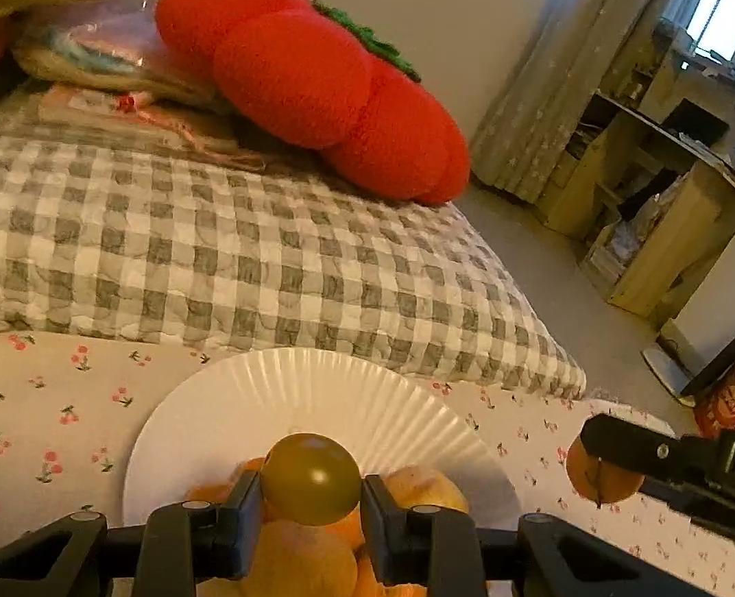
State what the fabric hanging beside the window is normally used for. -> It is a curtain, normally used to block light and give privacy.
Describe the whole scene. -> A gripper holds a small, shiny, round yellowish-green item above a white plate with round orange and yellow items on it. The plate rests on a cherry-patterned cloth, with a checked quilted item and a big red plush behind it. In the background are a curtain, a cluttered desk and part of a bright window.
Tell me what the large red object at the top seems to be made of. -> It seems to be made of soft, fuzzy plush fabric.
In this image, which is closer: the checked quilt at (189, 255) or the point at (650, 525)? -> the checked quilt at (189, 255)
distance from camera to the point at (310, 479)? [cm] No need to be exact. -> 14 centimetres
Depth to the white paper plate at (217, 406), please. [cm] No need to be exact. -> 25 centimetres
